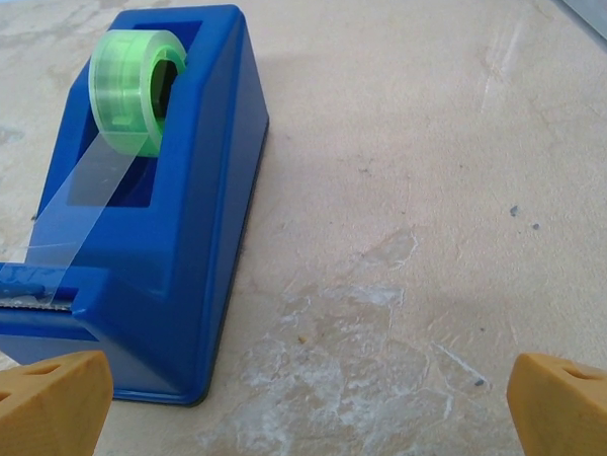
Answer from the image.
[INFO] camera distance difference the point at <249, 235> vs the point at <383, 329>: 31 mm
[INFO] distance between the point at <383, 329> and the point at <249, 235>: 72 mm
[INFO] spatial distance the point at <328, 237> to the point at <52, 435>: 123 mm
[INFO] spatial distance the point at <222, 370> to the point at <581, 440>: 112 mm
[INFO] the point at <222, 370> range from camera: 148 mm
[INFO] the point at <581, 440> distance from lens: 70 mm
